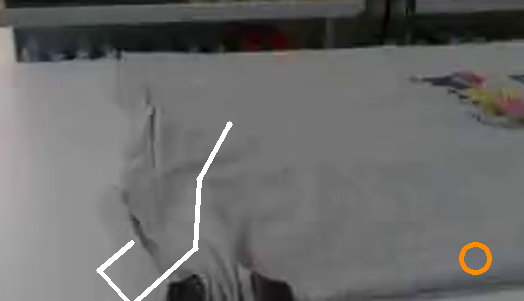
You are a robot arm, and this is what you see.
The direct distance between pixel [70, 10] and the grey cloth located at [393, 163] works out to 106.0 cm.
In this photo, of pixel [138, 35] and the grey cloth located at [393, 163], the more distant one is pixel [138, 35].
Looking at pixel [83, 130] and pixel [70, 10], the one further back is pixel [70, 10].
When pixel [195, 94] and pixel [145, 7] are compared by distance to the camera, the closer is pixel [195, 94].
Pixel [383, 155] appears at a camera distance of 36.9 cm.
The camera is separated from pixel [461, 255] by 26.3 cm.
